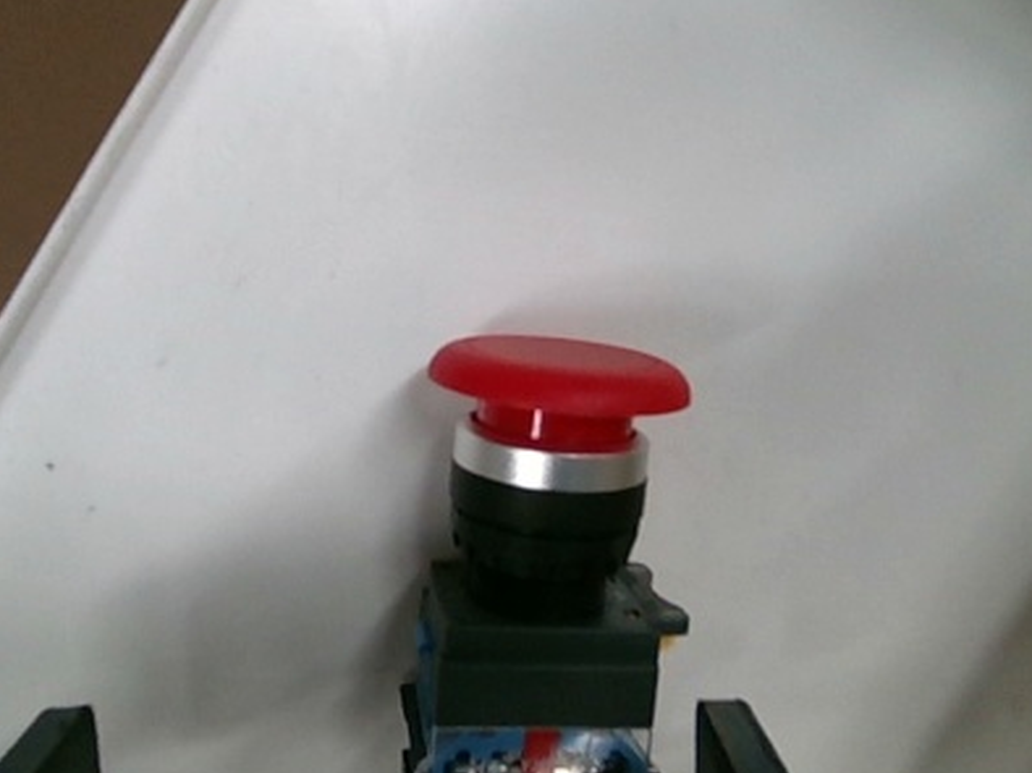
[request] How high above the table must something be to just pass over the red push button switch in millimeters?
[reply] 180 mm
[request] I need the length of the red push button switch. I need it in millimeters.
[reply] 34 mm
